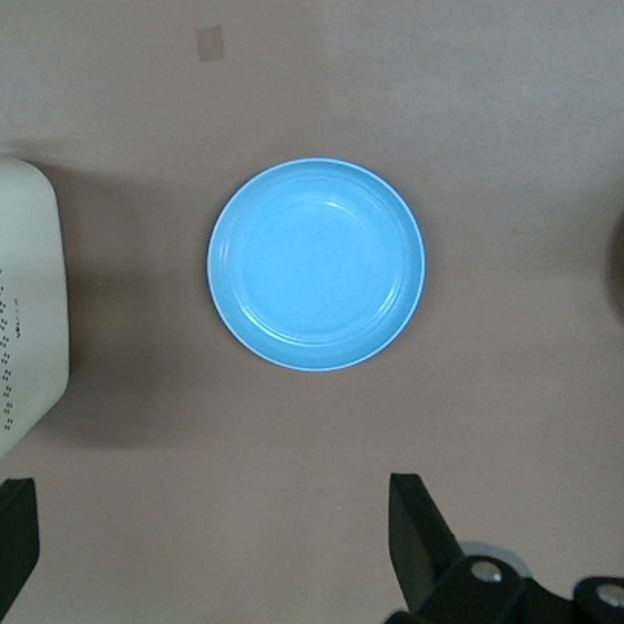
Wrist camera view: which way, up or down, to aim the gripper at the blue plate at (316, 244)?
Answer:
up
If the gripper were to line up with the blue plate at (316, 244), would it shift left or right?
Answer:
right
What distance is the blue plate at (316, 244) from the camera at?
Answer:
55.8 centimeters
